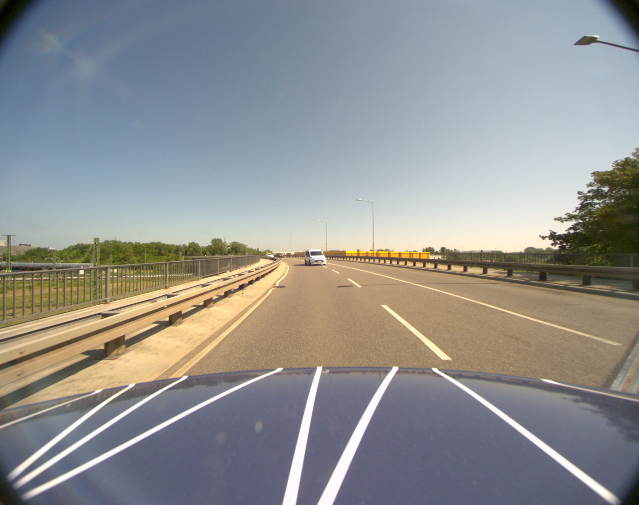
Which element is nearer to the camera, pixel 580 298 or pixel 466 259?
pixel 580 298

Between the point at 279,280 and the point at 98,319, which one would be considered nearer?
the point at 98,319

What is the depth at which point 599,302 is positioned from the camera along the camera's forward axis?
6.18 m

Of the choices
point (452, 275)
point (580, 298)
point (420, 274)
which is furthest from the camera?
point (420, 274)

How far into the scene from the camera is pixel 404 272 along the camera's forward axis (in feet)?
50.1

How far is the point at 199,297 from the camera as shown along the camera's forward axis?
477 cm

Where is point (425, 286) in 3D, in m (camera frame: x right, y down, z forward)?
(4.43, 1.33, 9.48)

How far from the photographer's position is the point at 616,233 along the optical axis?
9.56 m

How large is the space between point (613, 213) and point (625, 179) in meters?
2.79

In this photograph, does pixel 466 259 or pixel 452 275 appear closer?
pixel 452 275

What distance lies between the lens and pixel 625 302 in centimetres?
585

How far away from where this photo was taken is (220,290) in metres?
5.78

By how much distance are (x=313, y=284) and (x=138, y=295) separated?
6666 millimetres

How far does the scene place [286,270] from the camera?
19.1 metres

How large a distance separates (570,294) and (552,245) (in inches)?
412

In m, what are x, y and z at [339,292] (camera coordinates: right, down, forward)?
(0.71, 1.47, 8.78)

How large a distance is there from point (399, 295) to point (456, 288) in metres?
2.82

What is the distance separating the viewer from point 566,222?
1469cm

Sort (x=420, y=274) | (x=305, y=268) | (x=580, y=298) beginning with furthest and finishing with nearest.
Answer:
1. (x=305, y=268)
2. (x=420, y=274)
3. (x=580, y=298)

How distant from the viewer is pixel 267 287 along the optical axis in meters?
10.2

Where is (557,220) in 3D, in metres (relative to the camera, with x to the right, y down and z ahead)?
(15.84, -2.33, 15.03)

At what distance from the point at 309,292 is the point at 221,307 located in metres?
3.67

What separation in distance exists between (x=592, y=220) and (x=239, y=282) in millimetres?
19278
